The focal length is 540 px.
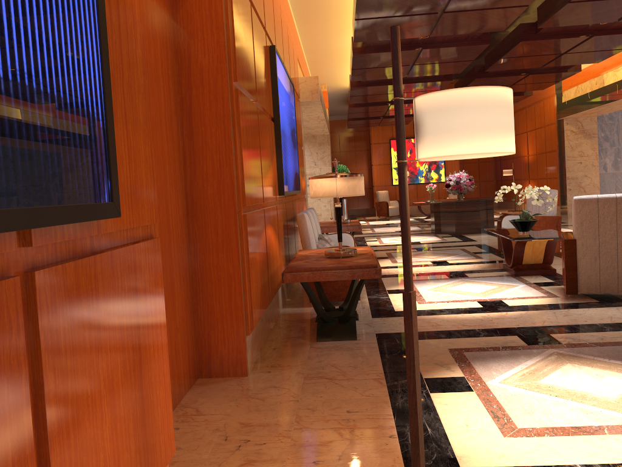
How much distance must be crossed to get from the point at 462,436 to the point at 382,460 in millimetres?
427

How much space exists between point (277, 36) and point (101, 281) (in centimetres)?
507

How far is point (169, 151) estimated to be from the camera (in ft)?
10.4

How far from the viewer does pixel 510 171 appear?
710 inches

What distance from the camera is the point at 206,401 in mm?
3082

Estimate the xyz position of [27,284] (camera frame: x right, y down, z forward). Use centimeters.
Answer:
(-58, 15, 110)

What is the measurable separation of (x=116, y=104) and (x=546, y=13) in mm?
7350

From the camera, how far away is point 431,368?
3402 mm

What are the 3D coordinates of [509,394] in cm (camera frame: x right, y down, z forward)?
(107, 99, 292)

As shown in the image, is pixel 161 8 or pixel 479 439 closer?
pixel 479 439

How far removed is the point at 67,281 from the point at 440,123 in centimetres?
108

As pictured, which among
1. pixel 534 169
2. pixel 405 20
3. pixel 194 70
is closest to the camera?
pixel 194 70

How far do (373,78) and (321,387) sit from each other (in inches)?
330

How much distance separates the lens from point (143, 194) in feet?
5.63

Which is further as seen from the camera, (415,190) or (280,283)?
(415,190)

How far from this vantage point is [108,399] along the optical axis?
1.39 metres

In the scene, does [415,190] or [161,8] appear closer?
[161,8]

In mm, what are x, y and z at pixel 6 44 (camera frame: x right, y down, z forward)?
(-544, -299, 961)

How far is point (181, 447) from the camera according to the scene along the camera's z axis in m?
2.53

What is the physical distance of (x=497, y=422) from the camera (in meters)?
2.59

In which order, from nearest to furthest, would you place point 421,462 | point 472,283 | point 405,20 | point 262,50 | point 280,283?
point 421,462 < point 262,50 < point 280,283 < point 472,283 < point 405,20

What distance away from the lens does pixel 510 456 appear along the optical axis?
89.2 inches

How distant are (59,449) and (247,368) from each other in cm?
237
